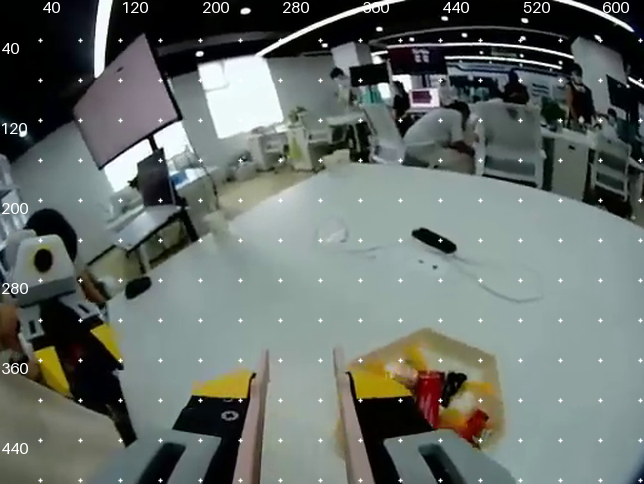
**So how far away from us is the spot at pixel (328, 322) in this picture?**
16.2 in.

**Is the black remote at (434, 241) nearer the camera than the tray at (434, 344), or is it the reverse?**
The tray.

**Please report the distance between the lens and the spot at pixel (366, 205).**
30.3 in.

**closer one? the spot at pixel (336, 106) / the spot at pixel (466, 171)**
The spot at pixel (466, 171).

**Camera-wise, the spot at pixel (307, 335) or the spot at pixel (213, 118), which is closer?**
The spot at pixel (307, 335).

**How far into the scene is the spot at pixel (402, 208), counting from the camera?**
27.9 in.

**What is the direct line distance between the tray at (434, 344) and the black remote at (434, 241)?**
10.5 in.

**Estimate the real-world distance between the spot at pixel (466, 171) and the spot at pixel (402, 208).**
61.6 in.

